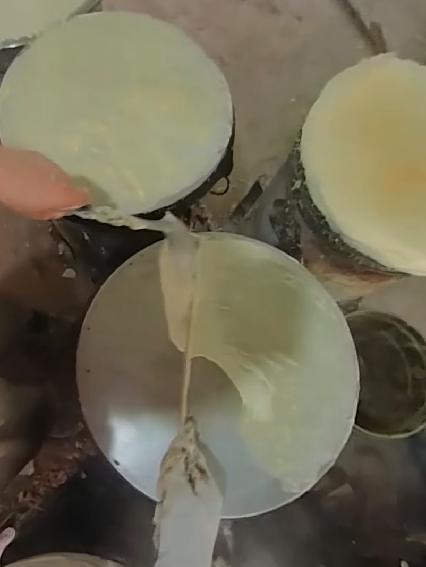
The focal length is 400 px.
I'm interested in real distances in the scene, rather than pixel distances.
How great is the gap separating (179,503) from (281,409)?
193 mm

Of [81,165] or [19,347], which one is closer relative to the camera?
[81,165]

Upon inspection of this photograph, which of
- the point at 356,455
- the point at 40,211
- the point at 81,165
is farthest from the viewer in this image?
the point at 356,455

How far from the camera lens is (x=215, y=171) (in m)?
0.67

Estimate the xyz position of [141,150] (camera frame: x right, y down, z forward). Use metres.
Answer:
(-0.125, -0.218, 0.640)

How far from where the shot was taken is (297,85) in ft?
5.41

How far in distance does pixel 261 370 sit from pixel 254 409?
2.14 inches

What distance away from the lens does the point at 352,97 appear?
2.420 feet

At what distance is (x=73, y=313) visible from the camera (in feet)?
4.09

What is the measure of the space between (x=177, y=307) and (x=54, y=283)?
35.62 inches

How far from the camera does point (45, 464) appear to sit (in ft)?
3.73

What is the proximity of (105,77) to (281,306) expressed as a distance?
478mm

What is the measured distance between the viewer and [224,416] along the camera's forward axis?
545 millimetres

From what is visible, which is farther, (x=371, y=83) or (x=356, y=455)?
(x=356, y=455)

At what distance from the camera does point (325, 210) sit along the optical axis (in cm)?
71.9

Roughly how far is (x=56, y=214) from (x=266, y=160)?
4.042 feet

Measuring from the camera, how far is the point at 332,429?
57.0 centimetres

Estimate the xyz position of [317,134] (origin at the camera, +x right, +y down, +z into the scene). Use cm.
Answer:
(16.7, -25.5, 72.4)

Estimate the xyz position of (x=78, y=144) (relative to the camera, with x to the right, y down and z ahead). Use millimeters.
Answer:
(-223, -225, 612)

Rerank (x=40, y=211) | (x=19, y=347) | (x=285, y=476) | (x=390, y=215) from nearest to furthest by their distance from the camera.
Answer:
(x=40, y=211) → (x=285, y=476) → (x=390, y=215) → (x=19, y=347)

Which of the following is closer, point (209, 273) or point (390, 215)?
point (209, 273)

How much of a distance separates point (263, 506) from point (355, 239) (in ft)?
1.44

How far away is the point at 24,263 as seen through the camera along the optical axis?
4.292 feet
